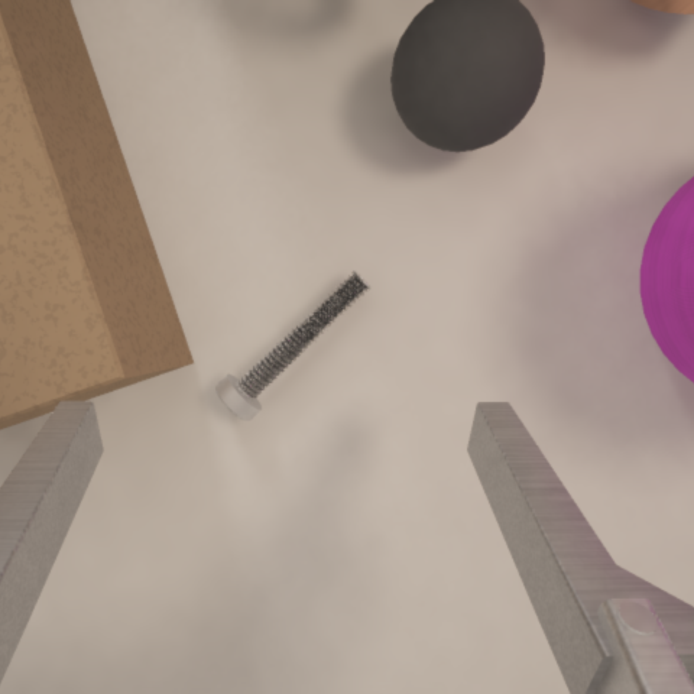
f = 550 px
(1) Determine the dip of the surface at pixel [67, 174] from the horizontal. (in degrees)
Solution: 90 degrees
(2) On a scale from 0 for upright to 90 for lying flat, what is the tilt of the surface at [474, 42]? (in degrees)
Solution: 82 degrees
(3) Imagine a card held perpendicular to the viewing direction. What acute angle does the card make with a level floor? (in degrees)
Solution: 2 degrees
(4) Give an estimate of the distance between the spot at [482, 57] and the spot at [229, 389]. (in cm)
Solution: 11 centimetres
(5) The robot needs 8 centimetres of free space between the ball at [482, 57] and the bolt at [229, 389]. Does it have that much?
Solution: No
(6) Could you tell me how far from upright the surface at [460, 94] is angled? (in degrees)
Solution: 52 degrees
